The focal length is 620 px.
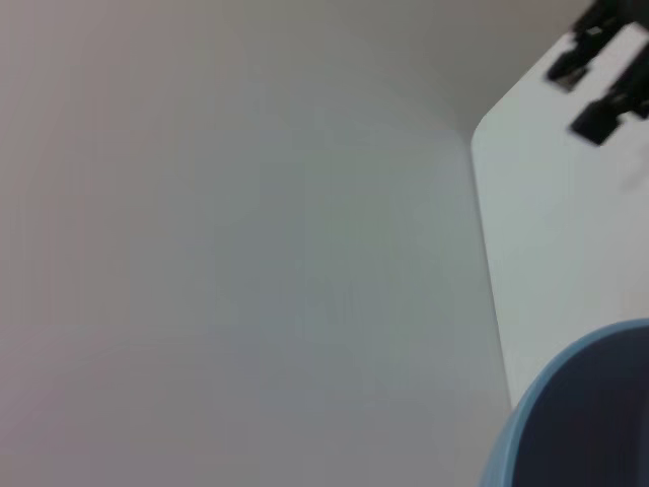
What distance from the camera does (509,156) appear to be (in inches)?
24.17

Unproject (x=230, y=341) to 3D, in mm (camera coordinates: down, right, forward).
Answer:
(63, -57, 407)

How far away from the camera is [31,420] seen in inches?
12.97

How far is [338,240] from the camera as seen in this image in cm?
50.4

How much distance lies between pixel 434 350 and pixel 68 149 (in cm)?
30.8

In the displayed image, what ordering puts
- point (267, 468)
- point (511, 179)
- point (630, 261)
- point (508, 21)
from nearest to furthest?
point (267, 468) < point (630, 261) < point (511, 179) < point (508, 21)

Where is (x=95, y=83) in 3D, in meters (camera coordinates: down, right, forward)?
(-0.121, -0.165, 0.462)

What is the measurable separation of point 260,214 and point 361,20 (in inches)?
13.09

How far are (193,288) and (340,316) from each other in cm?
11.4

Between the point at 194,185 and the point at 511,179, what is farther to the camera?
the point at 511,179

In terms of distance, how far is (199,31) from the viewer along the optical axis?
0.559 m

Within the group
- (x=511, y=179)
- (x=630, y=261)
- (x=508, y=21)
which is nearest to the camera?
(x=630, y=261)

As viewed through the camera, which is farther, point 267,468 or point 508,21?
point 508,21

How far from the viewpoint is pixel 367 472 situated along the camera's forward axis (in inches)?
15.74

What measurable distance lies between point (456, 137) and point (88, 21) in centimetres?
38.6

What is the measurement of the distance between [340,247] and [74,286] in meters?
0.208

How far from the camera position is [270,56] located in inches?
23.01

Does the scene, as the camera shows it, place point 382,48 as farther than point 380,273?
Yes

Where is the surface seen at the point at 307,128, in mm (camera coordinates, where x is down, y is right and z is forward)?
(-106, -9, 557)

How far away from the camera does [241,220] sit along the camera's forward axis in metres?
0.467

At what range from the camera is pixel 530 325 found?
508 millimetres

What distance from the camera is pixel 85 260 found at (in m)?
0.390

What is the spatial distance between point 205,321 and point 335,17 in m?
0.416
